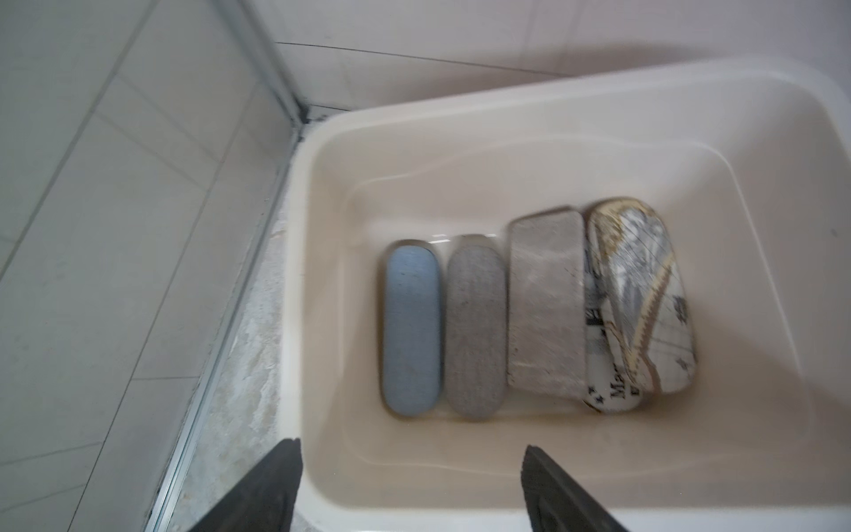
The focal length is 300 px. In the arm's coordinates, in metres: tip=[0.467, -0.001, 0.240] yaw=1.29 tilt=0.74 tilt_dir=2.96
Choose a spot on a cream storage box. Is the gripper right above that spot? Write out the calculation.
Cream storage box: at (295, 322)
Where the gripper would land: (432, 393)
Offset right in the picture: about -0.074 m
Offset up in the picture: about 0.046 m
Picture right, in the arm's axes = (cos(yaw), sin(yaw)) = (cos(1.29), sin(1.29)) = (0.277, 0.961)
Picture up, in the arm's axes = (-sin(yaw), cos(yaw)) = (-0.961, 0.277)
Move = offset right * picture right + offset up * picture up = -0.074 * (0.277, 0.961) + 0.046 * (-0.961, 0.277) = (-0.065, -0.058) m
Target = tip + move = (0.467, -0.001) + (-0.065, -0.058) = (0.402, -0.059) m
Distance to move = sqrt((-0.065)^2 + (-0.058)^2) = 0.087 m
Lined up (within 0.02 m)? 0.087 >= 0.02, so no
